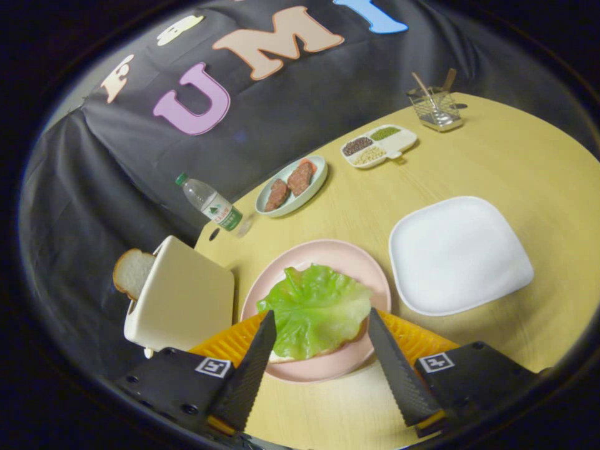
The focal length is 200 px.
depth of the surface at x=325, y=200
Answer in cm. 39 centimeters
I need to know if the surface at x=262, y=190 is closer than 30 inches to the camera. yes
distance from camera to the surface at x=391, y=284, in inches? 8 inches
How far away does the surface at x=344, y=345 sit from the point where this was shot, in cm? 17 centimeters
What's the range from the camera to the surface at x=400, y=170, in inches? 13 inches
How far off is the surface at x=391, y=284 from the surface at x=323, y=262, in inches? 4 inches
